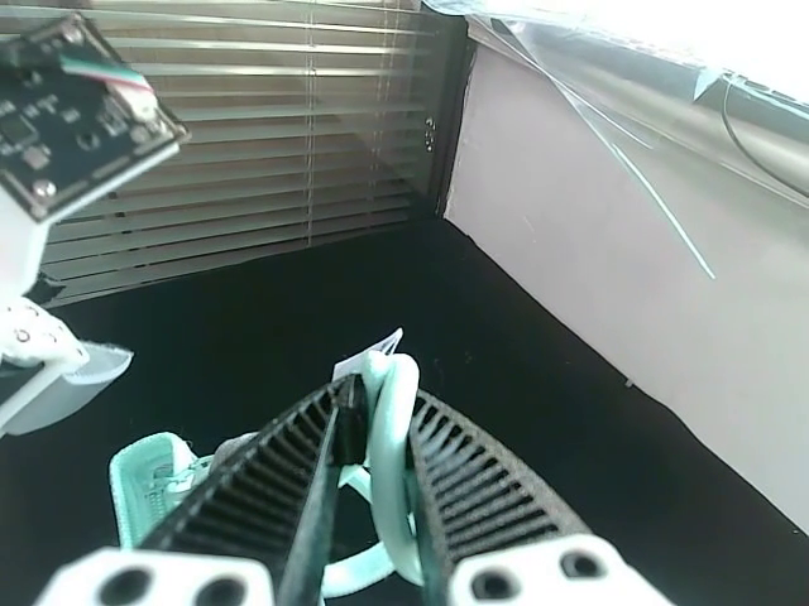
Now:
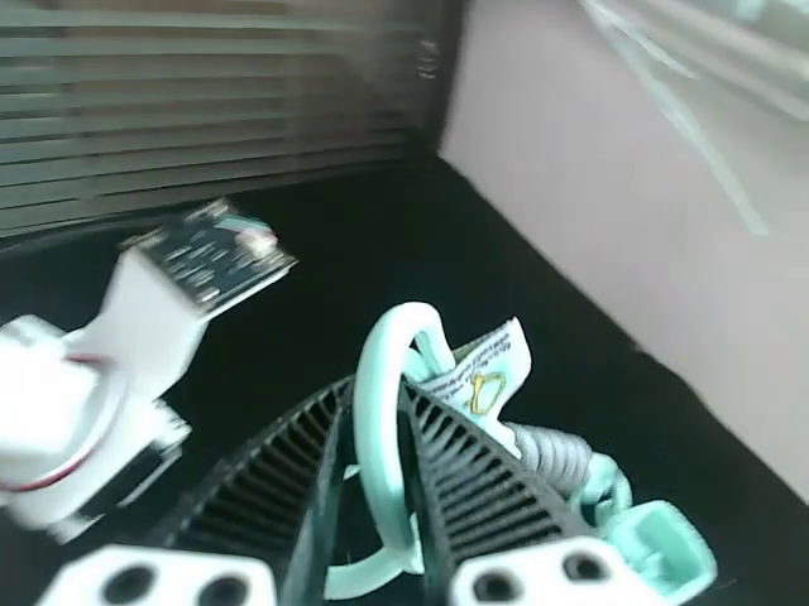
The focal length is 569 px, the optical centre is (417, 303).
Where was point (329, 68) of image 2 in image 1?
[341, 146]
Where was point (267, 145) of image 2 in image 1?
[287, 214]
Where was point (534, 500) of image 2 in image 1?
on the gripper
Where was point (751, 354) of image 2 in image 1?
[727, 383]
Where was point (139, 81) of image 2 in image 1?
[178, 165]
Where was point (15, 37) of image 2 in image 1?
hidden
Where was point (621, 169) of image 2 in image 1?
[601, 224]
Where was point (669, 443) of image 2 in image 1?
[660, 469]
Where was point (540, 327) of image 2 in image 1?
[538, 367]
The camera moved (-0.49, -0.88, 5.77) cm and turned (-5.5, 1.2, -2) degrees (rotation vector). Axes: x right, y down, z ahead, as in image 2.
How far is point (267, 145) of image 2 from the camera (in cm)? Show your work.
Same point in image 1: (287, 214)
Lens distortion: small
Corrected for the turn = (287, 214) rotated by (5.5, -1.2, 2) degrees = (276, 152)
Disparity in x = 276 - 267 = 9 px, too small to triangulate
Estimated depth ≈ 62.2 cm
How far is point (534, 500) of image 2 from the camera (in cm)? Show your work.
Same point in image 1: it moves with the camera, so can't triangulate
Estimated depth ≈ 9.4 cm
